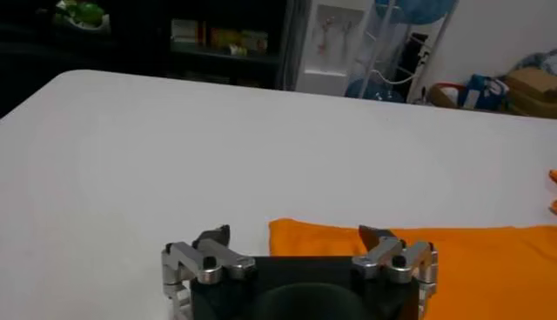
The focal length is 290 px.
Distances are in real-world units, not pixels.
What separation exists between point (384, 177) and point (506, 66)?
243.2 centimetres

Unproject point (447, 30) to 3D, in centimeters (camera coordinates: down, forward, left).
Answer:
(-86.4, 184.6, -108.7)

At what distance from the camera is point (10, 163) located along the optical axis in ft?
0.802

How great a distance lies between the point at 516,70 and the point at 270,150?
2.507 m

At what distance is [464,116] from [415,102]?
1.607 metres

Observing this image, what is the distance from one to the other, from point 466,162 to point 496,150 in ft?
0.274

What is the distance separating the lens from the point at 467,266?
9.18 inches

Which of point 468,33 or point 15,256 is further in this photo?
point 468,33

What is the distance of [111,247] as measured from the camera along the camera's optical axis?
200 millimetres

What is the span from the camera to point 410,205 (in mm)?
286

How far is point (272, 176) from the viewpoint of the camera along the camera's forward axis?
0.938ft

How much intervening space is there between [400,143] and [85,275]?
14.16 inches

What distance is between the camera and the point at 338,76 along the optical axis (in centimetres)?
154.0

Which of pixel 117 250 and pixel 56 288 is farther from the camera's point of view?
pixel 117 250

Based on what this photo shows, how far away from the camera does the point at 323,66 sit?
1.507m

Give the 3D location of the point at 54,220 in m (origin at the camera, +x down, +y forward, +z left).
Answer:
(0.043, 0.209, 0.168)

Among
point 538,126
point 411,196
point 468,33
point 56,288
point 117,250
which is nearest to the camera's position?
point 56,288

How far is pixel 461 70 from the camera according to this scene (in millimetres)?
2037

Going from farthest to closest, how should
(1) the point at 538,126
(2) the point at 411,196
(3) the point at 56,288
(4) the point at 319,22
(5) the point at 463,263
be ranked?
1. (4) the point at 319,22
2. (1) the point at 538,126
3. (2) the point at 411,196
4. (5) the point at 463,263
5. (3) the point at 56,288

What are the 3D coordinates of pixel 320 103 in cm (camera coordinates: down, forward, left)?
(-9.1, 43.7, -6.0)

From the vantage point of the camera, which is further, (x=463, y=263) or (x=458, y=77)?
(x=458, y=77)

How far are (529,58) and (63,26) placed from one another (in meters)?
2.869

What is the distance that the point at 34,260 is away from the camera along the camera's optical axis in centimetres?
18.4
